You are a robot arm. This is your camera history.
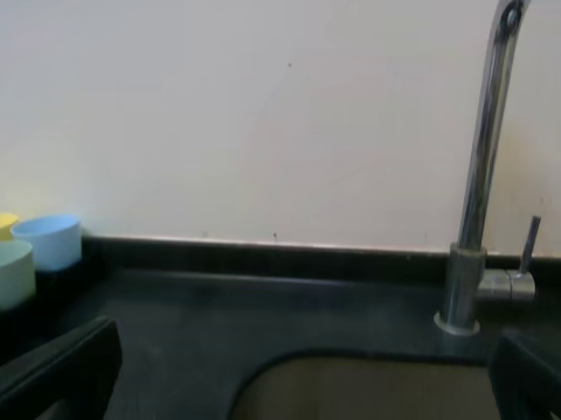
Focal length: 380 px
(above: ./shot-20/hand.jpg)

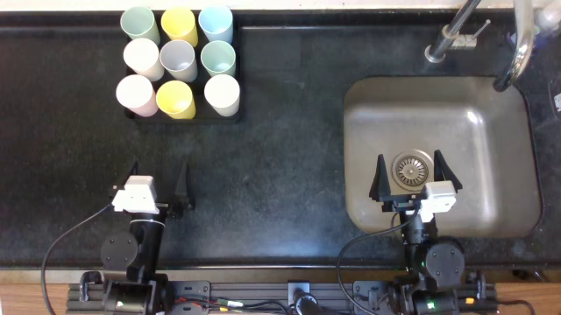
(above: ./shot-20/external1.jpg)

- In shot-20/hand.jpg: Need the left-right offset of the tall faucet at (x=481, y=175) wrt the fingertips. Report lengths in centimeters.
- 17.3 cm to the right
